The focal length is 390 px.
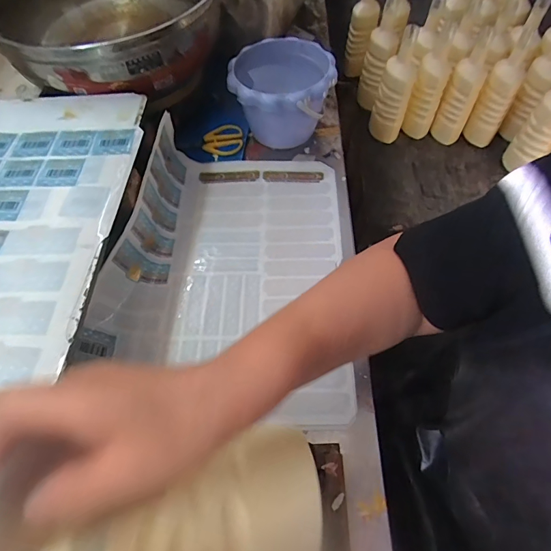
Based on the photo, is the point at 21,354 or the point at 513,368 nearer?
the point at 513,368

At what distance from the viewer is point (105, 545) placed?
0.782ft

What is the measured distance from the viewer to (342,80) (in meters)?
1.177

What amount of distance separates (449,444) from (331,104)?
0.583 m

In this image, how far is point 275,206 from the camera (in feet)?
1.868

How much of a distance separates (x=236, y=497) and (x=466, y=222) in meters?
0.276

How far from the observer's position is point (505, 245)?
0.947 feet

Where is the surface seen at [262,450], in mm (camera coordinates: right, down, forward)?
(-10, 134, 297)

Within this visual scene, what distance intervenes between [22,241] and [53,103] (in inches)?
8.86

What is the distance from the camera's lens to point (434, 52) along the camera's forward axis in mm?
909

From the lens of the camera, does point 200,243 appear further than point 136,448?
Yes

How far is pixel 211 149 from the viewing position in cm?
63.4

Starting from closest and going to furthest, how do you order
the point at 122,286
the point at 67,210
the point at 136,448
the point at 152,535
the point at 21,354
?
the point at 136,448
the point at 152,535
the point at 21,354
the point at 67,210
the point at 122,286

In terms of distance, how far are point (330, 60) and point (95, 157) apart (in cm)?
35.3

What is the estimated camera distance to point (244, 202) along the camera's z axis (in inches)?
23.03

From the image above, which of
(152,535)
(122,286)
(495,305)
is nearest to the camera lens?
(152,535)

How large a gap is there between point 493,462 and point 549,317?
111 mm

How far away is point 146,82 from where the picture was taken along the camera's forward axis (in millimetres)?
513

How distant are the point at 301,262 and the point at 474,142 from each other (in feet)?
2.463

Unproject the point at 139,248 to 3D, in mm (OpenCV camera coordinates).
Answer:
(-174, -34, 499)

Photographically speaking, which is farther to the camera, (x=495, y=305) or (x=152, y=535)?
(x=495, y=305)

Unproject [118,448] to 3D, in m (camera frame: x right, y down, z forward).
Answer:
(-0.077, 0.085, 0.191)

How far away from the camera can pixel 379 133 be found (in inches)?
39.79
